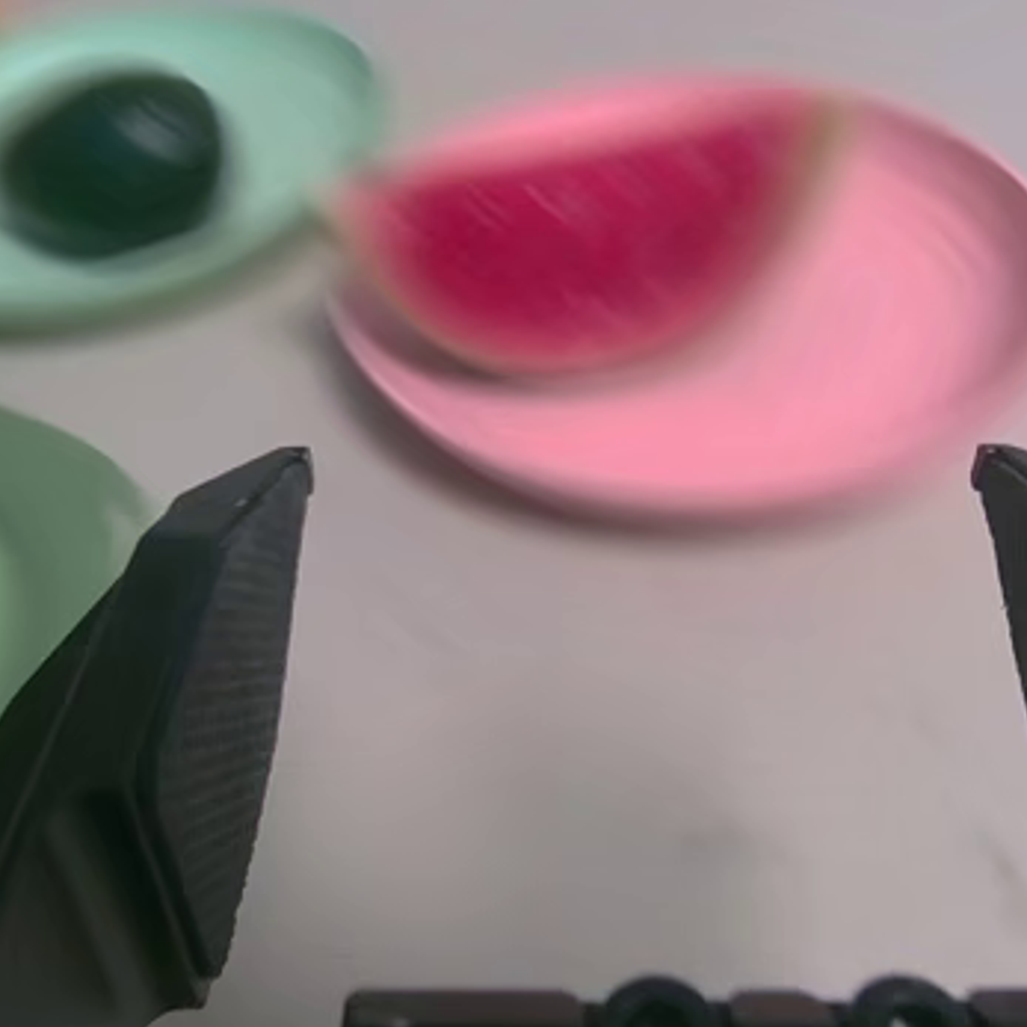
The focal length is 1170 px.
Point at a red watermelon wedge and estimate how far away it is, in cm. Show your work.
Location: (551, 264)
Edges: (385, 296), (798, 206)
Size in pixels = sqrt((798 - 385)^2 + (296 - 206)^2) = 423 px
Actual size ≈ 10.6 cm
Distance from the camera = focal length * actual size / size in pixels = 1170 * 10.6 / 423 = 29.3 cm
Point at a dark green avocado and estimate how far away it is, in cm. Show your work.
Location: (105, 170)
Edges: (86, 82), (132, 250)
Size in pixels = sqrt((132 - 86)^2 + (250 - 82)^2) = 174 px
Actual size ≈ 5.1 cm
Distance from the camera = focal length * actual size / size in pixels = 1170 * 5.1 / 174 = 34.3 cm
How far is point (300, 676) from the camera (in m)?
0.247
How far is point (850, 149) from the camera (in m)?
0.370
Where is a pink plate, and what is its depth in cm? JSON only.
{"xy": [913, 303], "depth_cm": 32.2}
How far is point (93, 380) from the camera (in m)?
0.321
